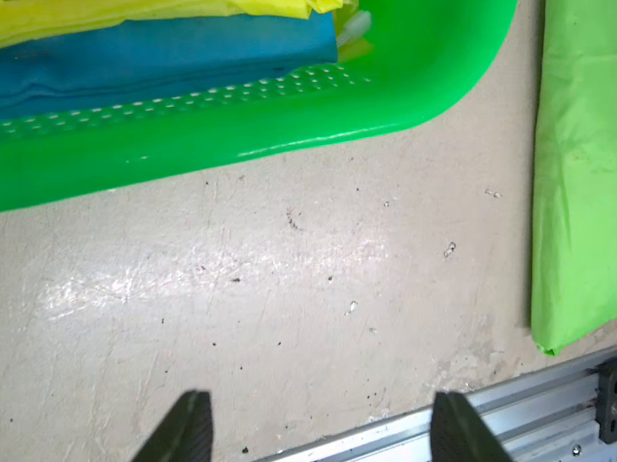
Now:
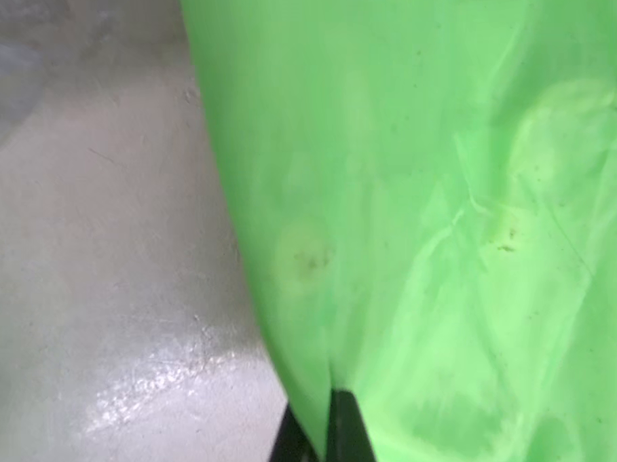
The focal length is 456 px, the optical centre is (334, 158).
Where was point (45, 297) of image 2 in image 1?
out of view
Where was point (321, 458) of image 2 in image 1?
on the gripper
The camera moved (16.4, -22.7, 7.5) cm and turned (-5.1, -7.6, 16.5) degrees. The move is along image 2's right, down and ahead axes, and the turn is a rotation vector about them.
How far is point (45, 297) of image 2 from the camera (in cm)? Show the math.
Same point in image 1: out of view, so can't triangulate
Depth ≈ 17.5 cm
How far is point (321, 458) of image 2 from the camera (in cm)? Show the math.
Same point in image 1: it moves with the camera, so can't triangulate
Depth ≈ 7.5 cm
